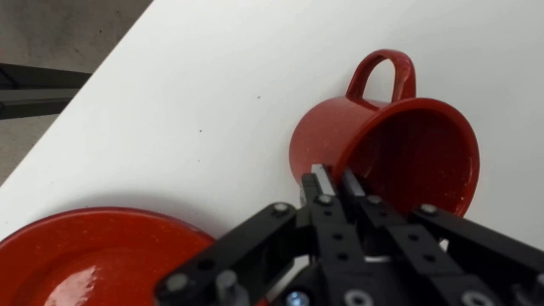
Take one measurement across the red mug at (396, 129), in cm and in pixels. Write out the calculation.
Physical span ≈ 10.9 cm
Endpoints: (313, 108), (478, 150)
Span in the image = √((478 − 313)² + (150 − 108)²) = 170 px
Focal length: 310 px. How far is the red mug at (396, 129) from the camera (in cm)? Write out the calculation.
Distance from the camera = focal length × physical span / span in the image = 310 × 10.9 / 170 = 19.9 cm
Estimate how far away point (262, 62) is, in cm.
24.6
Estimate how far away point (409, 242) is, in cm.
9.6
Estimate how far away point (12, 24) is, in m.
1.10
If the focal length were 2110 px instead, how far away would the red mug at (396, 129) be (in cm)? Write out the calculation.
Distance from the camera = focal length × physical span / span in the image = 2110 × 10.9 / 170 = 135.3 cm
